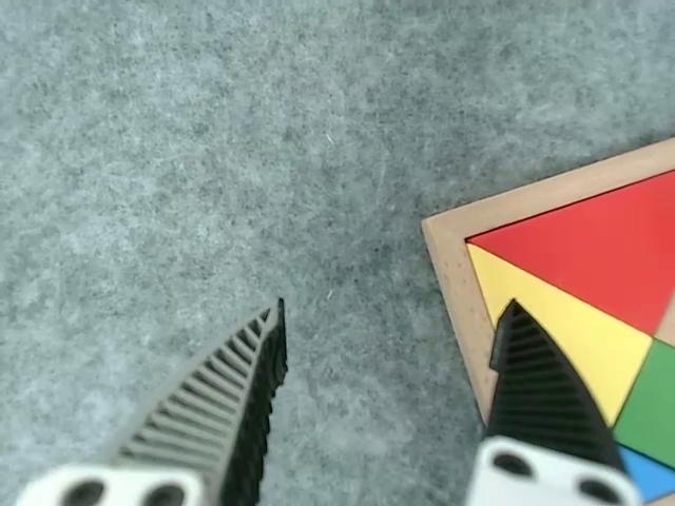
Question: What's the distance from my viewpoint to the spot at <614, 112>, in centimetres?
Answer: 15.2 centimetres

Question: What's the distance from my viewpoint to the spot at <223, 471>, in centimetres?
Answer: 7.4 centimetres

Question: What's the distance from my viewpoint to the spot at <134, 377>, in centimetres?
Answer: 14.2 centimetres

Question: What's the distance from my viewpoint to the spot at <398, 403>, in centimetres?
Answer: 14.8 centimetres

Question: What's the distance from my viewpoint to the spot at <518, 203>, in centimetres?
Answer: 14.4 centimetres

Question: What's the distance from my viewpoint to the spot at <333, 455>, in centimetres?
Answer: 14.7 centimetres

